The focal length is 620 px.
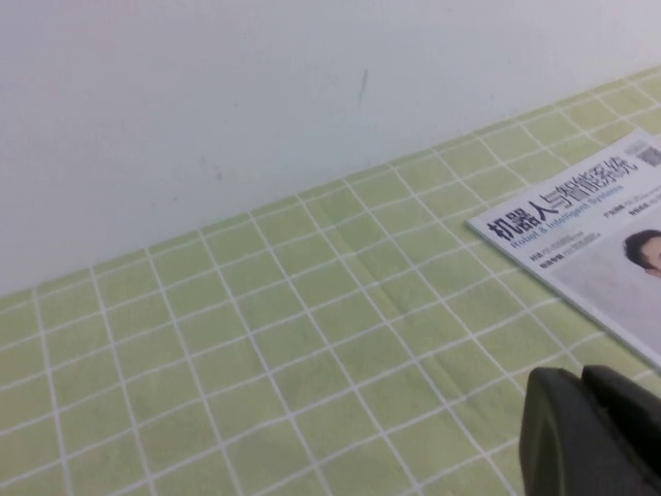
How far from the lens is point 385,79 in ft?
1.907

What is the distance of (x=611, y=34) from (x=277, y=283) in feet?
1.523

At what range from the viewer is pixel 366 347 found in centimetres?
47.1

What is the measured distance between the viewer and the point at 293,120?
22.20 inches

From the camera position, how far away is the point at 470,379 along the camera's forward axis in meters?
0.442

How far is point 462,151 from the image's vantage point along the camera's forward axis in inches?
25.60

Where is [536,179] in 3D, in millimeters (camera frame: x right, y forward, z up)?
(202, 603, 74)

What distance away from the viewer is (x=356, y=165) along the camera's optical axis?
63.5cm

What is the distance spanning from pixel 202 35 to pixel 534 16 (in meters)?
0.332

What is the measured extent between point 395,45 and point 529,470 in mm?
506

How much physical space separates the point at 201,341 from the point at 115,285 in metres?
0.110

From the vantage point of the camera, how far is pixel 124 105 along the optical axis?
0.482 meters

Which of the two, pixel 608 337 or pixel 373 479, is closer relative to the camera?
pixel 373 479

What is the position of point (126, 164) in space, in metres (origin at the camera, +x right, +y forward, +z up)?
(-0.165, 0.517, 0.076)

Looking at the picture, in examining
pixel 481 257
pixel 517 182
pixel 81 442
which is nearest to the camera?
pixel 81 442

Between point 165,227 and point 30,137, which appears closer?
point 30,137

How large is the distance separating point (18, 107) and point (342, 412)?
31.4cm

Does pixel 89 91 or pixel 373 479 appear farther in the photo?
pixel 89 91

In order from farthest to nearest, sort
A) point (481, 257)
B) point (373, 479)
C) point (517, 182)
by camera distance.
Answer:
point (517, 182) > point (481, 257) > point (373, 479)

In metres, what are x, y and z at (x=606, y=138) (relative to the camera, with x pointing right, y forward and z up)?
(0.286, 0.642, 0.120)

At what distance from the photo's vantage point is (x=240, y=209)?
1.975ft

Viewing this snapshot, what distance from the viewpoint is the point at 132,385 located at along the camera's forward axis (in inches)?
18.29

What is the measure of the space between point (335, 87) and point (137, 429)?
33.0 cm
